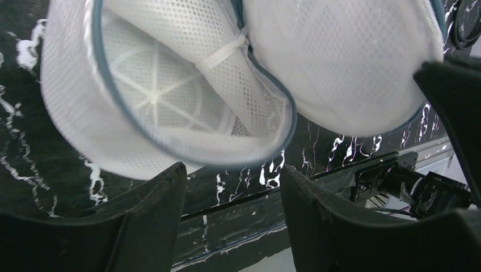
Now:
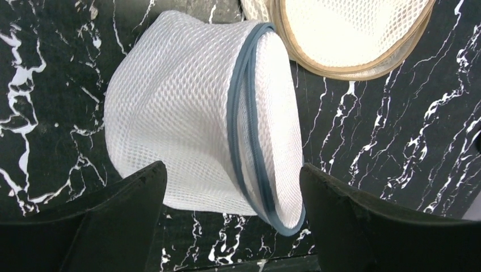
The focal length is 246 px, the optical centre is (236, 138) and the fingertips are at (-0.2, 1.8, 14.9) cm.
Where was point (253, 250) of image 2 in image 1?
[297, 166]
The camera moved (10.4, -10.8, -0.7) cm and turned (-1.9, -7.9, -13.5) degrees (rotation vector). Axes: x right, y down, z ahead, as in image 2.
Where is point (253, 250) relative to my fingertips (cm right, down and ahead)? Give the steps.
Match in image 1: (297, 166)
Lens distortion: small
Corrected for the turn = (297, 166) rotated by (1.9, 7.9, 13.5) degrees = (326, 177)
Shift in x = 326 − 253 = 73 px
Pixels from centre = 326 − 236 = 90 px
Depth = (focal length × move right − pixels from centre × move ahead) / shift = (246 × 10.4 − 90 × (-0.7)) / 73 = (2558.4 − (-63)) / 73 = 2621.4 / 73 = 35.9 cm
Right of the camera = (x − centre x) × depth / focal length = (253 − 236) × 35.9 / 246 = 2.5 cm
Down from the camera = (y − centre y) × depth / focal length = (250 − 138) × 35.9 / 246 = 16.3 cm
From the fingertips = (right, down, depth) − fingertips = (2.5, 16.3, 35.9) − (-0.2, 1.8, 14.9) = (2.7, 14.5, 21.0) cm
Would closing now pinch that exact spot? no
